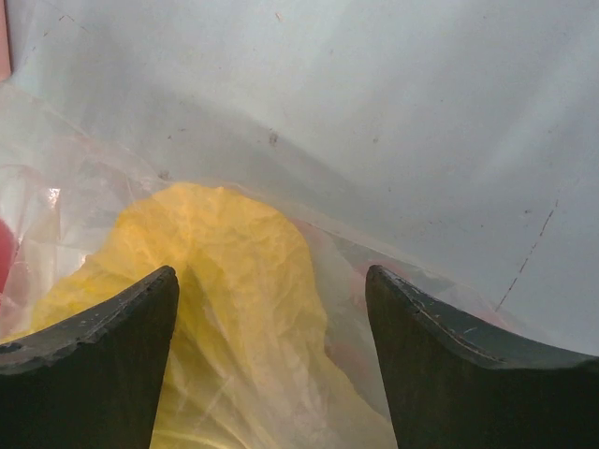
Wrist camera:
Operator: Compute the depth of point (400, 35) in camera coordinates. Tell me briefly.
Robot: Point (400, 35) lies at roughly 6.1 in from the camera.
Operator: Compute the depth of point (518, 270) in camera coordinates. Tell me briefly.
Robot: Point (518, 270) lies at roughly 5.6 in from the camera.
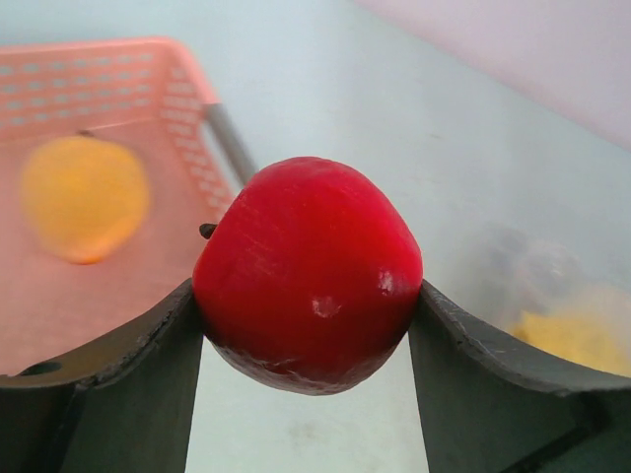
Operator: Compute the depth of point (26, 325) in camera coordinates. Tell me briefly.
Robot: Point (26, 325) lies at roughly 10.6 in from the camera.
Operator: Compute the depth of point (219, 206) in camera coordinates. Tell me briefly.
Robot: Point (219, 206) lies at roughly 13.1 in from the camera.
